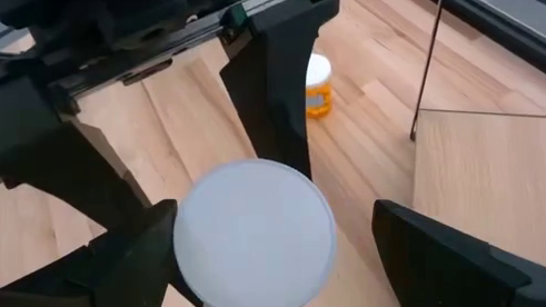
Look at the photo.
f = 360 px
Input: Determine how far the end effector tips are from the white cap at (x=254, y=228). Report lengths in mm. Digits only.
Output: 13
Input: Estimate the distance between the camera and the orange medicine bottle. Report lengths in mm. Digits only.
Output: 384
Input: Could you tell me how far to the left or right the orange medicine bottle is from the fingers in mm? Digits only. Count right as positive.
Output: 68
